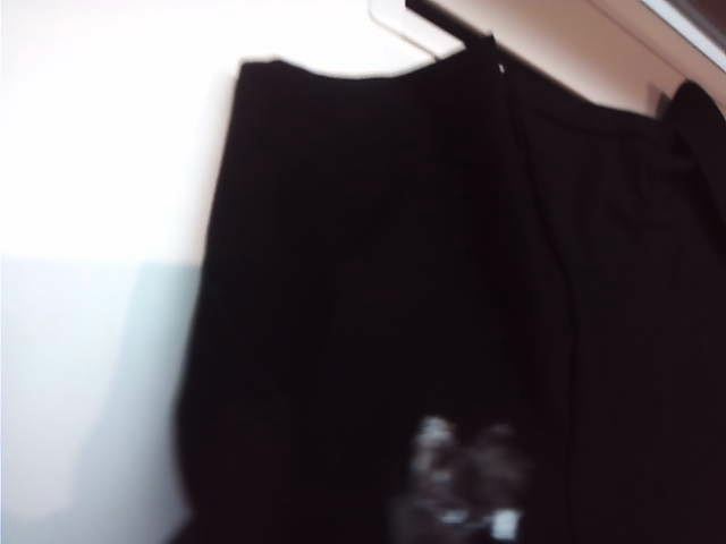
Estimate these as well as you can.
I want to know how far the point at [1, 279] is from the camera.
10.2cm
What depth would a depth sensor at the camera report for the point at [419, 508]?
11.9cm
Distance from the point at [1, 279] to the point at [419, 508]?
10.1cm
